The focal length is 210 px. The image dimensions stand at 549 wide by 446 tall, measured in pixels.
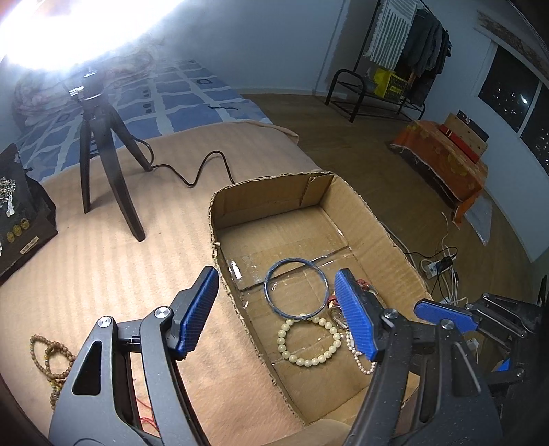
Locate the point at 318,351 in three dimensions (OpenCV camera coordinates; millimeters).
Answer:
(44, 135, 177)

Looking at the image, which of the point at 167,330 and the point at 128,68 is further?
the point at 128,68

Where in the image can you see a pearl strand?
(359,357)

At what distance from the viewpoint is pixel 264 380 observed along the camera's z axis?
0.156 metres

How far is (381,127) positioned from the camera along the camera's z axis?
163.3 centimetres

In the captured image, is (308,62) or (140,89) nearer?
(140,89)

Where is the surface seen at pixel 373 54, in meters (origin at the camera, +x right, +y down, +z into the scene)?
(0.790, -1.291, 1.176)

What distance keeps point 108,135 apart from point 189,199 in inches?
5.73

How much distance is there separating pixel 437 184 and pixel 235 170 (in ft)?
4.936

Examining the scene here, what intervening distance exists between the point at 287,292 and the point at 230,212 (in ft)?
0.355

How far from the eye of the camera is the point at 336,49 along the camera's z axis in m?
1.441

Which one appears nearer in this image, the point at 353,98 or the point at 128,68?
the point at 128,68

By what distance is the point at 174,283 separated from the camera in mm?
201

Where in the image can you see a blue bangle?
[294,288]

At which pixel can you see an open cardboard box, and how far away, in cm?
(373, 242), 23.5 cm

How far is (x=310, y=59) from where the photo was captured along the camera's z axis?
57.36 inches

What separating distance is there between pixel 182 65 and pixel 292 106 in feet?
2.892

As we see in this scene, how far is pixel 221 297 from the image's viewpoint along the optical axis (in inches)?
8.00

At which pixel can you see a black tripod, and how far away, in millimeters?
(103, 161), 169 millimeters

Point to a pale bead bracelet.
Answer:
[311,342]

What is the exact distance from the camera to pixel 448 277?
0.676 m

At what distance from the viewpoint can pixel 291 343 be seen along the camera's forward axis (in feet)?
0.590
